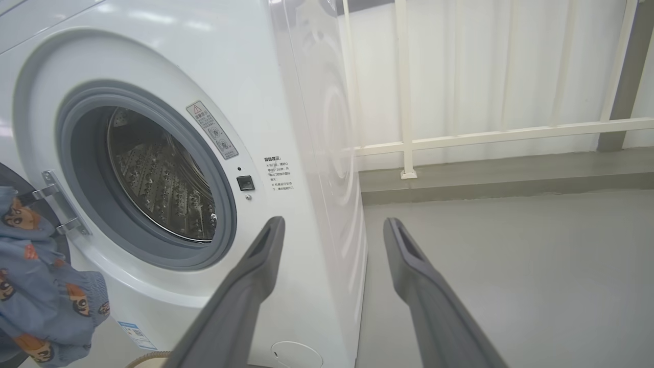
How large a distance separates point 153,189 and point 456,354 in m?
0.67

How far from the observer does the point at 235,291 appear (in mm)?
68

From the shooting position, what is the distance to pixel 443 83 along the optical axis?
962 millimetres

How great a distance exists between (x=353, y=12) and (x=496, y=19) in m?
0.50

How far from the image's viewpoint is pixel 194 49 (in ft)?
0.85

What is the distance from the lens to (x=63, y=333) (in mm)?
235

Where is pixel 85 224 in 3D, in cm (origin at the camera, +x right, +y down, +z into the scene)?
(-44.9, 7.7, 45.3)

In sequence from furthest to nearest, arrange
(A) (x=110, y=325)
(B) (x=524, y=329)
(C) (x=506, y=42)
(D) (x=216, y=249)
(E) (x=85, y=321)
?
(C) (x=506, y=42) > (A) (x=110, y=325) > (B) (x=524, y=329) > (D) (x=216, y=249) > (E) (x=85, y=321)

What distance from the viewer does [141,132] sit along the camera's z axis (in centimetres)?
55.2

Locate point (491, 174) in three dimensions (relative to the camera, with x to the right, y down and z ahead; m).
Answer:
(0.682, -0.037, 1.017)

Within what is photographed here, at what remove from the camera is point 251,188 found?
34.1 cm

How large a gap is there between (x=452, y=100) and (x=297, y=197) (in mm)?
927

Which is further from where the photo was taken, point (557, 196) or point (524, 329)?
point (557, 196)

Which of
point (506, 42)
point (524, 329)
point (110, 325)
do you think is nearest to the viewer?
point (524, 329)

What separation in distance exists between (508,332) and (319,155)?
1.821ft

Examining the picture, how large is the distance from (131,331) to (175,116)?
1.925ft

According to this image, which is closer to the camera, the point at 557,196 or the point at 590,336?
the point at 590,336

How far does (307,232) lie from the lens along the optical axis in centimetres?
33.2

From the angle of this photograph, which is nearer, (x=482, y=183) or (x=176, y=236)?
(x=176, y=236)

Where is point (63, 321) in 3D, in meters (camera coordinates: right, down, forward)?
(-0.264, 0.139, 0.237)

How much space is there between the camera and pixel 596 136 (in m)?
0.96

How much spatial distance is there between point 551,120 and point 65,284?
4.498ft

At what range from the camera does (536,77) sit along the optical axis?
89.3 cm
